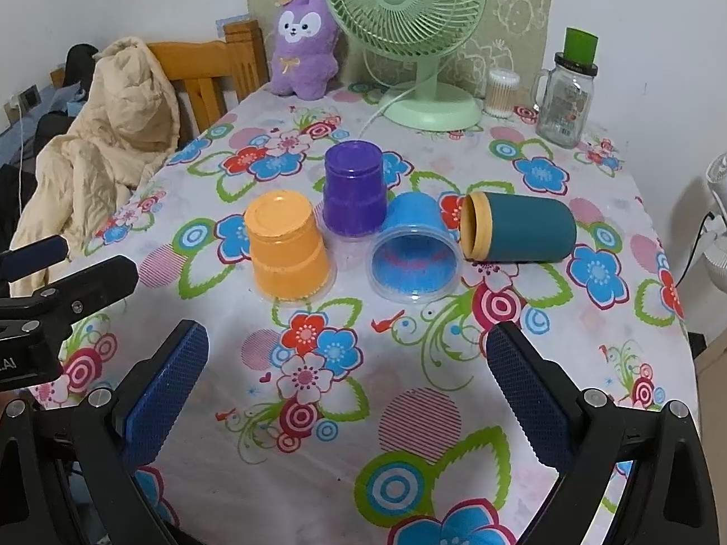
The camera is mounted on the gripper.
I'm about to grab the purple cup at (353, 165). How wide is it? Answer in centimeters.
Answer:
5.7 centimeters, roughly.
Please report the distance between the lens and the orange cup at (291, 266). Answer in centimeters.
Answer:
Close to 26.2 centimeters.
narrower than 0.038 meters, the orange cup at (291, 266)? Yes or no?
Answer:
No.
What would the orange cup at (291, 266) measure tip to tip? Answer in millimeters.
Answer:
Around 91 millimeters, longest side.
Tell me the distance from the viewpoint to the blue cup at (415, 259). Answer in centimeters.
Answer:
29.9 centimeters from the camera.
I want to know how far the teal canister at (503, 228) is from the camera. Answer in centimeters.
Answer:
The teal canister at (503, 228) sits about 27.6 centimeters away.
